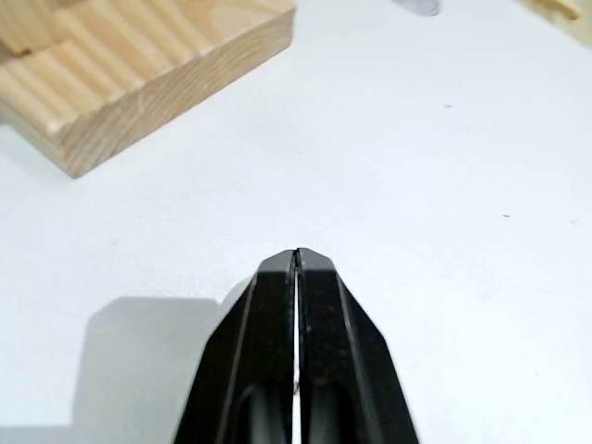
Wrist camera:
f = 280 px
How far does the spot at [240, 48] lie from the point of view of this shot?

164 millimeters

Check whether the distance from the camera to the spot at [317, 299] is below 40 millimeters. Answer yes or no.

No

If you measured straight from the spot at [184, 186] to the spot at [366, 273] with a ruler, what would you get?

96 millimeters

